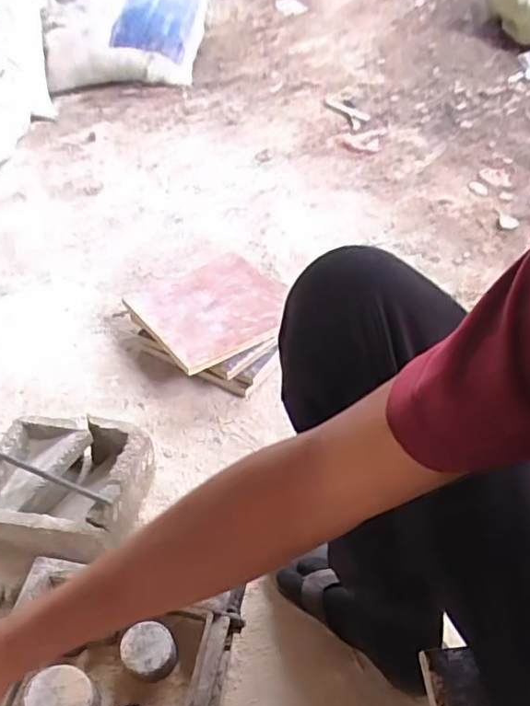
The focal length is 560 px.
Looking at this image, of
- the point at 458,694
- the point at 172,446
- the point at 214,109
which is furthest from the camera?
the point at 214,109

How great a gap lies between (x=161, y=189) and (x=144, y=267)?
29.2 centimetres

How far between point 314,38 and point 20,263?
56.43 inches

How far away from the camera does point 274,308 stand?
41.53 inches

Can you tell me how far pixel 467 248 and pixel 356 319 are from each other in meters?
0.88

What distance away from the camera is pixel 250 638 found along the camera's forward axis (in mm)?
665

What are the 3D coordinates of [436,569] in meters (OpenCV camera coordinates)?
(0.156, 0.199, 0.483)

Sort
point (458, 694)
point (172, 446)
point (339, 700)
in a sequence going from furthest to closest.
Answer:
point (172, 446) > point (339, 700) > point (458, 694)

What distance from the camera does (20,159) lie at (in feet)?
5.20

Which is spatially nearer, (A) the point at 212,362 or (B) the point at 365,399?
(B) the point at 365,399

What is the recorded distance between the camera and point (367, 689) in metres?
0.62

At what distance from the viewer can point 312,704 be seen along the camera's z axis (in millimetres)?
605

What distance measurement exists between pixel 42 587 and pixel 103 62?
5.310ft

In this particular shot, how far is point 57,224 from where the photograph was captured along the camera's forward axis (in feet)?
4.45

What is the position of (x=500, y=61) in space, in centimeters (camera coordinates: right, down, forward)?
(69.8, -80.3, 211.1)

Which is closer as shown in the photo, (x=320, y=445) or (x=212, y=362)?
(x=320, y=445)

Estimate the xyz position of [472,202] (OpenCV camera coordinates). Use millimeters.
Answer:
(455, -291, 1453)

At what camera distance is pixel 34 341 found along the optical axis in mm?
1079

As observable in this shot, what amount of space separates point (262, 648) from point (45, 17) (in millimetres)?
1723

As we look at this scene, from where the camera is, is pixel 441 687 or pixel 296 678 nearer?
pixel 441 687

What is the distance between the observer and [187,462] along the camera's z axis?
2.914 ft

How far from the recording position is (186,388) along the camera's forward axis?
98.6 centimetres

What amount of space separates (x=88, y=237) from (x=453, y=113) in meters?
1.07
